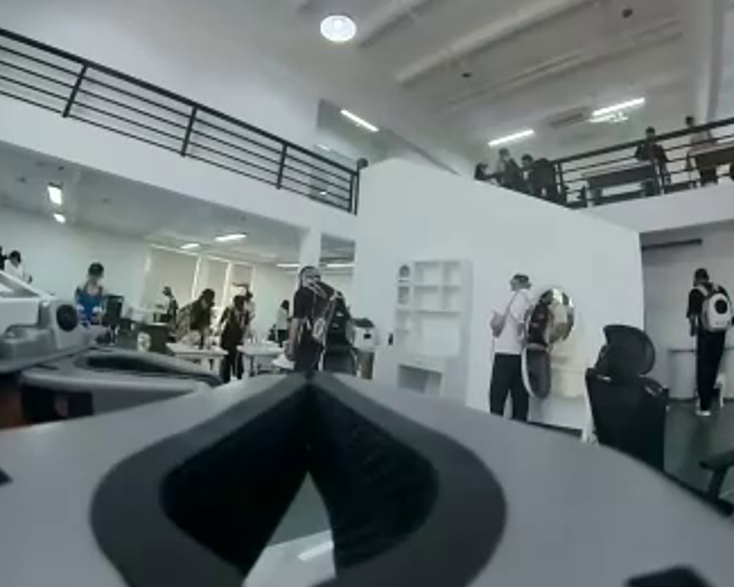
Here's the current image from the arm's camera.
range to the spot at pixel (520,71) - 5.6 m
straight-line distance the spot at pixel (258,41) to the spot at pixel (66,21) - 2.9 m
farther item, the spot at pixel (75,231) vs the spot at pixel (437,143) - the spot at pixel (437,143)
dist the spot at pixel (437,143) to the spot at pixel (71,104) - 7.4 m
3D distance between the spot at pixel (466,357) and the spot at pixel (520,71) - 5.6 m
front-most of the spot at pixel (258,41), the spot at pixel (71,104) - the spot at pixel (71,104)
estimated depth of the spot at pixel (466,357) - 4.2 m
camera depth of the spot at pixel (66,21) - 2.3 m
